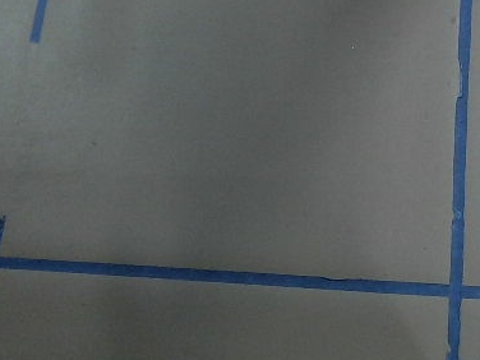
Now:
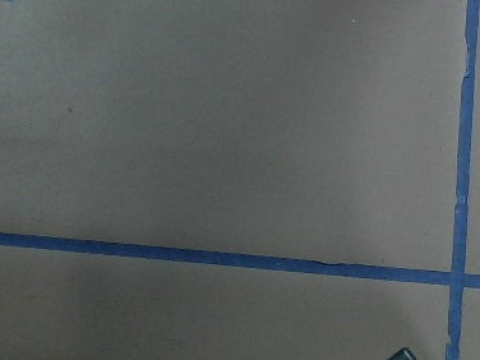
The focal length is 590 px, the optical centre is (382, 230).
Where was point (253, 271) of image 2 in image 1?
[265, 288]
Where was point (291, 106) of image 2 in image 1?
[296, 132]
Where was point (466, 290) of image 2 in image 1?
[464, 301]
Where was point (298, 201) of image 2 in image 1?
[304, 221]
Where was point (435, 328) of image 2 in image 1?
[436, 338]
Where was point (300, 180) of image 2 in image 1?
[306, 201]
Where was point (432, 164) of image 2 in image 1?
[429, 181]
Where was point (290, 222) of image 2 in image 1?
[298, 241]
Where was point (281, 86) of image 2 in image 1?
[286, 113]
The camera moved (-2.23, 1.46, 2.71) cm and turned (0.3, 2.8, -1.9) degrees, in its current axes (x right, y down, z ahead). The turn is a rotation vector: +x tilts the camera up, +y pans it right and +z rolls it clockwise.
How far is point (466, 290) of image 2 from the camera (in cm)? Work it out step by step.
In image 1: (464, 301)
Lens distortion: small
Without the rotation = (464, 301) rotated by (-0.3, -2.8, 1.9) degrees = (432, 306)
Shift in x = 432 - 466 = -34 px
Pixels from centre = 432 - 382 = 50 px
Depth = (focal length * move right - pixels from centre * move ahead) / shift = (590 * (-2.23) - 50 * 2.71) / (-34) = (-1315.7 - 135.5) / (-34) = -1451.2 / (-34) = 42.7 cm
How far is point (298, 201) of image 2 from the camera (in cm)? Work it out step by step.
In image 1: (304, 221)
Lens distortion: small
Without the rotation = (304, 221) rotated by (-0.3, -2.8, 1.9) degrees = (275, 221)
Shift in x = 275 - 298 = -23 px
Pixels from centre = 275 - 382 = -107 px
Depth = (focal length * move right - pixels from centre * move ahead) / shift = (590 * (-2.23) - (-107) * 2.71) / (-23) = (-1315.7 - (-289.97)) / (-23) = -1025.73 / (-23) = 44.6 cm
